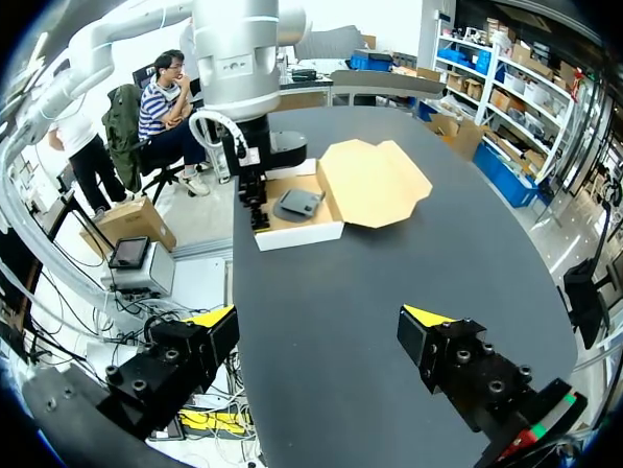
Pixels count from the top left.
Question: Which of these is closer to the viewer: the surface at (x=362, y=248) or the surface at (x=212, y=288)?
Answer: surface at (x=362, y=248)

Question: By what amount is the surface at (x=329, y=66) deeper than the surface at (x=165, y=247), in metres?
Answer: 0.890

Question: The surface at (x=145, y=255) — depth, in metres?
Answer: 0.886

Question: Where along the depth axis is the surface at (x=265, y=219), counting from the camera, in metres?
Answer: 0.348

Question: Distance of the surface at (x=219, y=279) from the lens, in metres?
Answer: 1.068

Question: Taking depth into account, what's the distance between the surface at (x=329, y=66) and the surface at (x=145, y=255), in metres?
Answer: 2.668

